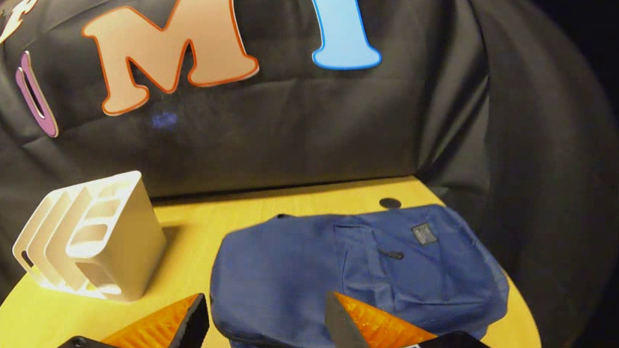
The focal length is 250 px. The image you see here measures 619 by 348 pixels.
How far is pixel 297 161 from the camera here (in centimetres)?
55.7

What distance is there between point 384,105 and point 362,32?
20.2 cm

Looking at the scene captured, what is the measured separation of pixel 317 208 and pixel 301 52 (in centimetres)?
40.1

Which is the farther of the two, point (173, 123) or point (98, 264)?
point (173, 123)

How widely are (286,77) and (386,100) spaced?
0.24 meters

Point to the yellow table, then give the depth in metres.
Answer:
(208, 213), 0.550 metres

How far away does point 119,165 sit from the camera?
45.4 cm

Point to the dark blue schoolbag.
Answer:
(359, 288)

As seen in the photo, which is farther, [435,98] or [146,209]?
[435,98]

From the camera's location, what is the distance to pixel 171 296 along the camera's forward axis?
0.32 m

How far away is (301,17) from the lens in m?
0.40

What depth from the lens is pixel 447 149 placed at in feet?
2.09

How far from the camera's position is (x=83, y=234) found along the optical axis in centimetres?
25.8

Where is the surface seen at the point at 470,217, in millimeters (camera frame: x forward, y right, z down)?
(596, 496, 129)

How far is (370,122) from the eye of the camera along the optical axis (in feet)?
1.80

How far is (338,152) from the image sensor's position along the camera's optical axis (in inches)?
22.38

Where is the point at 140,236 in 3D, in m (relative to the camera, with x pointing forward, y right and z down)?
(0.335, -0.300, 0.122)

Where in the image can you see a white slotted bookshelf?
(95, 240)

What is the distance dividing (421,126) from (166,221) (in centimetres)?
73.6

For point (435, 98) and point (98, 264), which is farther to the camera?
point (435, 98)
